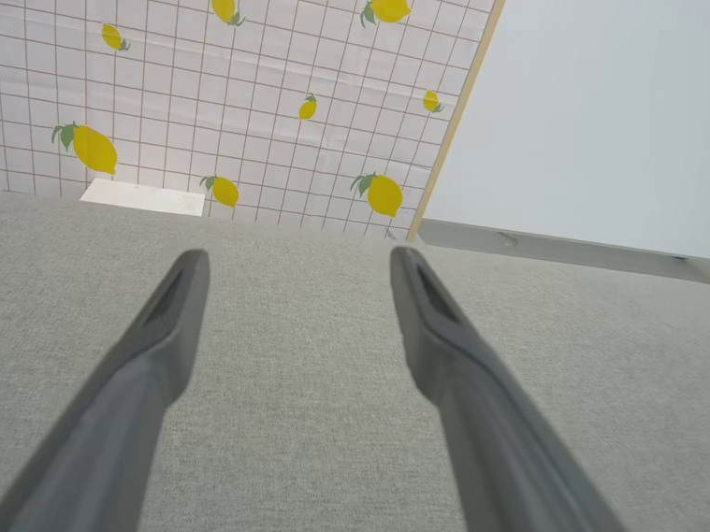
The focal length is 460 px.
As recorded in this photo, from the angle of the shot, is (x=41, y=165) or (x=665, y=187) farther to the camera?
(x=665, y=187)

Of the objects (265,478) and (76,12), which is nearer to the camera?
(265,478)

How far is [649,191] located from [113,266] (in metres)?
1.487

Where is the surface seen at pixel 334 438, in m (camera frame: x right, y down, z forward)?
(-0.011, 0.089, 0.245)

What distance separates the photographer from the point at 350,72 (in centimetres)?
82.7

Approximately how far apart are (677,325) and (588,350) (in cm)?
14.9

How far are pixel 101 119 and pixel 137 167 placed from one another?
112 millimetres

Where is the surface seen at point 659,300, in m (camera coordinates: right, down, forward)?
(0.312, 0.034, 0.522)

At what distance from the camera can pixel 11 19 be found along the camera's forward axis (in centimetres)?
64.0

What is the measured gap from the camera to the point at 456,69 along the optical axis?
872 mm

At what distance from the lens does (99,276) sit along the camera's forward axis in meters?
0.293

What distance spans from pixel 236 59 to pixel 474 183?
725mm

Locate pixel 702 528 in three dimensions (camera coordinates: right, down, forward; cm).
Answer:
(18.3, 14.0, 27.3)

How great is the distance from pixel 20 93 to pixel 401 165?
74.3 centimetres

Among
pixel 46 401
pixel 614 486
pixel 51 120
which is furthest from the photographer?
pixel 51 120

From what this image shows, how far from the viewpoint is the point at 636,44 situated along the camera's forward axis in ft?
3.698

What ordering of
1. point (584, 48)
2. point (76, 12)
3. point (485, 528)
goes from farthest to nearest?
point (584, 48) > point (76, 12) > point (485, 528)

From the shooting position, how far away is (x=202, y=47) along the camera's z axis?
740 mm

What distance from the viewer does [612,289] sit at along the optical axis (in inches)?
20.09

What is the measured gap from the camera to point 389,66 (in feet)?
2.751

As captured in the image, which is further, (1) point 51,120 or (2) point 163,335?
(1) point 51,120

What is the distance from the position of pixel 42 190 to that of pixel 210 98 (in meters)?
0.388

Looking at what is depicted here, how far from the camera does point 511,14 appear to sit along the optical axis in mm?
1018
